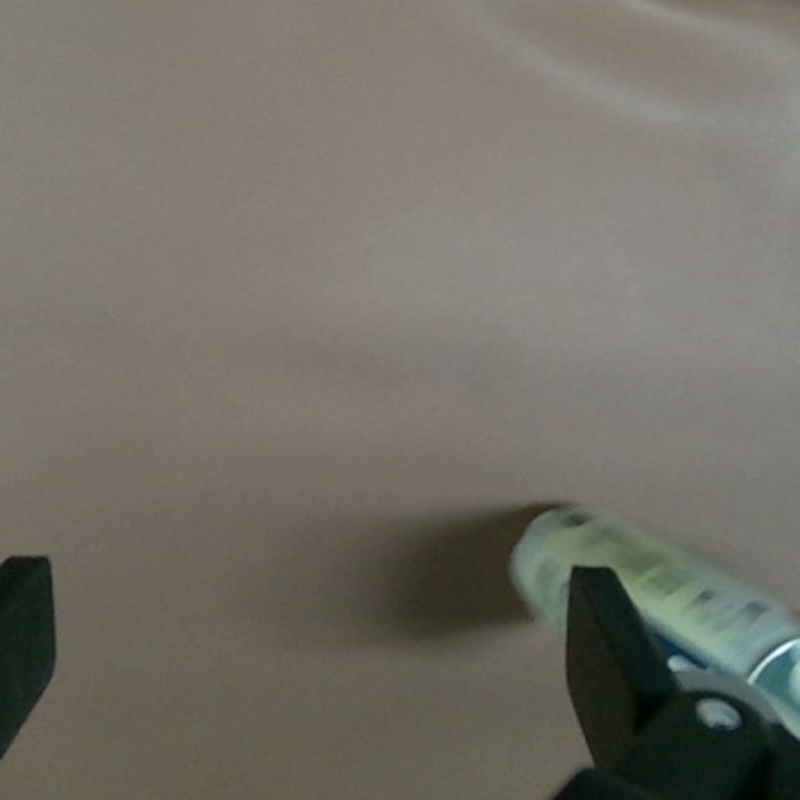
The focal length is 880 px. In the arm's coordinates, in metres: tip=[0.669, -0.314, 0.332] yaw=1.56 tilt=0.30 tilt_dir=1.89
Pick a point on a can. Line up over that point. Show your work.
Can: pixel (712, 624)
Where the gripper would land: (181, 402)
Offset right in the picture ≈ 0.210 m
Offset up in the picture ≈ -0.087 m
Picture right, in the arm's axes = (cos(yaw), sin(yaw)) = (cos(1.56), sin(1.56)) = (0.011, 1.000)
Picture up, in the arm's axes = (-sin(yaw), cos(yaw)) = (-1.000, 0.011)
Move = offset right × picture right + offset up × picture up = 0.210 × (0.011, 1.000) + (-0.087) × (-1.000, 0.011) = (0.089, 0.209) m
Goal = tip + move = (0.669, -0.314) + (0.089, 0.209) = (0.758, -0.105) m
Length of the move = √(0.089² + 0.209²) = 0.227 m
Already lined up (within 0.02 m)? 0.227 ≥ 0.02, so no
